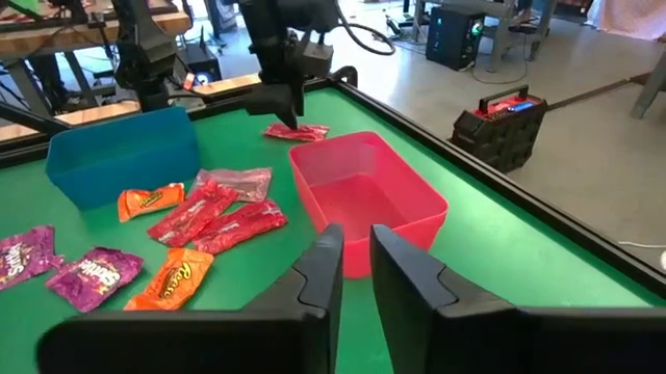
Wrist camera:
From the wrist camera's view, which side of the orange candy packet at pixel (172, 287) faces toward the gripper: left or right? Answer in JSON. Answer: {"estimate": "right"}
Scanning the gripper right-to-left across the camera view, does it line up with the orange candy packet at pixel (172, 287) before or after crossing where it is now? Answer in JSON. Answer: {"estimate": "after"}
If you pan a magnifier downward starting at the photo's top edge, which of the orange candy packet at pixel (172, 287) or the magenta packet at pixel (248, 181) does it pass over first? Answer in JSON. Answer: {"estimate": "the magenta packet"}
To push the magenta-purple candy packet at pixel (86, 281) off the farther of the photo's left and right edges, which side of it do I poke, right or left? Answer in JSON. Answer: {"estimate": "left"}
